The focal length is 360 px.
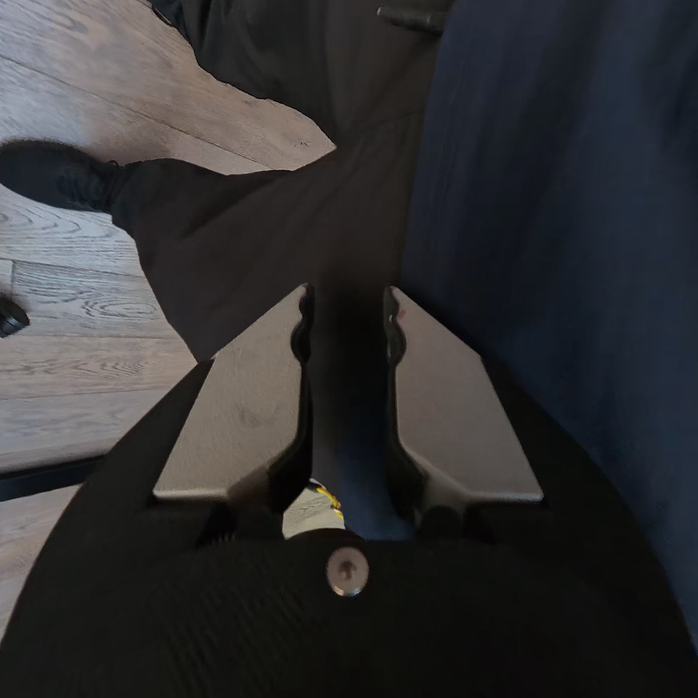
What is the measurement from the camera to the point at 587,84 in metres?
0.074

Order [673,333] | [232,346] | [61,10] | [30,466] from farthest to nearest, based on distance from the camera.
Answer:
[30,466]
[61,10]
[232,346]
[673,333]

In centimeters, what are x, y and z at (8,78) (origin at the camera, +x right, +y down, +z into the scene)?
(-53.3, -42.5, 52.8)

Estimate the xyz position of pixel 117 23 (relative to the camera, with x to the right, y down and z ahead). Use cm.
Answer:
(-38.6, -54.5, 55.5)

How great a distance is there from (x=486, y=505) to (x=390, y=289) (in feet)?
0.256

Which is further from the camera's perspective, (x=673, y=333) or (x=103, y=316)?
(x=103, y=316)

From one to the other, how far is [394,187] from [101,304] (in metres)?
0.885

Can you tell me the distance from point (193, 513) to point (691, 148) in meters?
0.113

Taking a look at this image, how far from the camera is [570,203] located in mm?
81

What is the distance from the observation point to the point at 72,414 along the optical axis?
3.023ft

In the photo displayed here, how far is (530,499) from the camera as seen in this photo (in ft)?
0.212

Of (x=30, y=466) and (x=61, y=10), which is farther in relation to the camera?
(x=30, y=466)

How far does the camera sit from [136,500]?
6.5 centimetres

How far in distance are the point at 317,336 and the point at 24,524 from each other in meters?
1.329

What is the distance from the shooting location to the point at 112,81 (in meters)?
0.594

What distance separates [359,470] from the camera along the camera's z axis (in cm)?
14.1

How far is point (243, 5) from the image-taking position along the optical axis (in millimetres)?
354

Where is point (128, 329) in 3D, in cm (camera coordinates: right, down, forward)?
(-54.0, -5.2, 86.9)

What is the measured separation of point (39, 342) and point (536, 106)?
100.1 centimetres

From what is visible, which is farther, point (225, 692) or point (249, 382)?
point (249, 382)

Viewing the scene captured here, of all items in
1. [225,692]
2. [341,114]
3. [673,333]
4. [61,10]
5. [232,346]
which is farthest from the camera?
[61,10]

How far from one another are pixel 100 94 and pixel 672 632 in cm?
87.6

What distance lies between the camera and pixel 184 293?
265 millimetres
